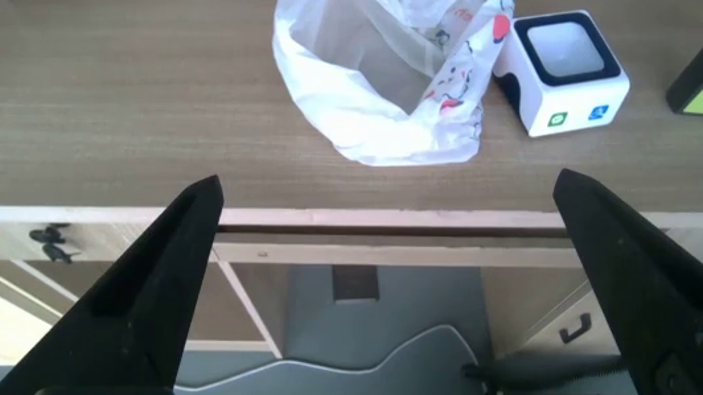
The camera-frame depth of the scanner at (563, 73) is 42.0 centimetres.
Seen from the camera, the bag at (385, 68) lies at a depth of 49.4 centimetres.
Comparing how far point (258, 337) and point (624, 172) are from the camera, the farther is point (258, 337).
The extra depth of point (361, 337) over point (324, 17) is 55.4 centimetres.
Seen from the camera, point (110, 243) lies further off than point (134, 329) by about 40.6 centimetres.
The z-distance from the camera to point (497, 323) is 98.9 centimetres.
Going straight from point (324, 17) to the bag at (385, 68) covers 8.8 centimetres.
